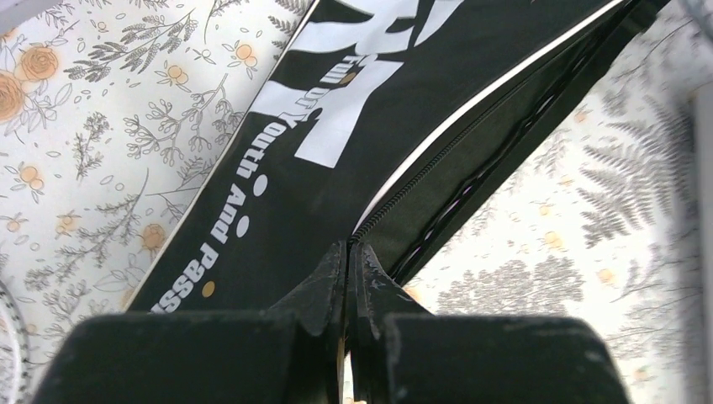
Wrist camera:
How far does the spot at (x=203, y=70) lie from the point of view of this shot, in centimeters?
29.1 centimeters

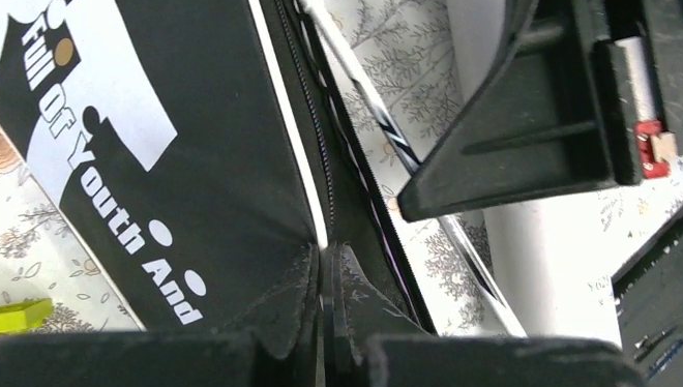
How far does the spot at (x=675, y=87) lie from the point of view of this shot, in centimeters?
14.7 centimeters

